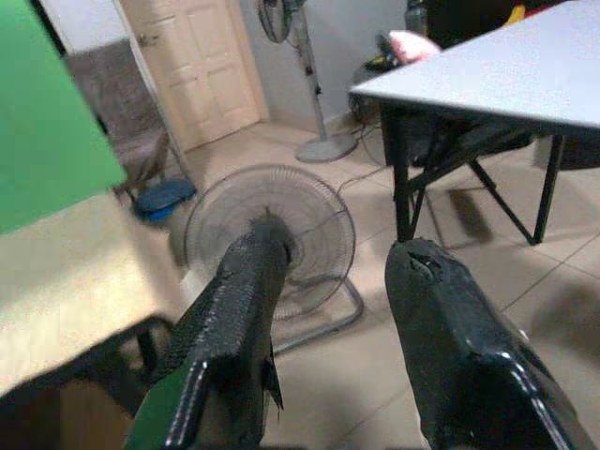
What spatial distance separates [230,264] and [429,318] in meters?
0.040

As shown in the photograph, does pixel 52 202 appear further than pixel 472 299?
Yes

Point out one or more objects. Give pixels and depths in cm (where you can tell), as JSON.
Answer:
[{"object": "closed pale door", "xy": [202, 66]}, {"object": "blue basin", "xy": [164, 199]}, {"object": "round floor fan", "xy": [317, 231], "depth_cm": 99.7}]

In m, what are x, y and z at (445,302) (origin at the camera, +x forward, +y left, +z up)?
(0.068, -0.025, -0.014)

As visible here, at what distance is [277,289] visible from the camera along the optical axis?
3.50 inches

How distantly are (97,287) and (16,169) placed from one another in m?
0.276

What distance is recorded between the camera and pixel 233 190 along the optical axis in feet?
3.107

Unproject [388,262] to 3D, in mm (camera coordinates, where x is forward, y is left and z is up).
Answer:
(99, -22, -9)

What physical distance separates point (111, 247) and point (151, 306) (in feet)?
0.443

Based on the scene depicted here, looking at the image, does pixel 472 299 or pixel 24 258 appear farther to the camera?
pixel 24 258

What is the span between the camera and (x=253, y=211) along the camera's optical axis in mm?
981

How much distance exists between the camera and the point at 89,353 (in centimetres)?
29.0

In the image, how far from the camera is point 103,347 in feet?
0.961

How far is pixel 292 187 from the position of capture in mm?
958

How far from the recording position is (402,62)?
1.001m

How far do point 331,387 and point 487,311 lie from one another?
94.6 centimetres

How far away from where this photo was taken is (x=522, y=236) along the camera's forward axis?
3.900ft

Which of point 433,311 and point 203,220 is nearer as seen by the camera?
point 433,311
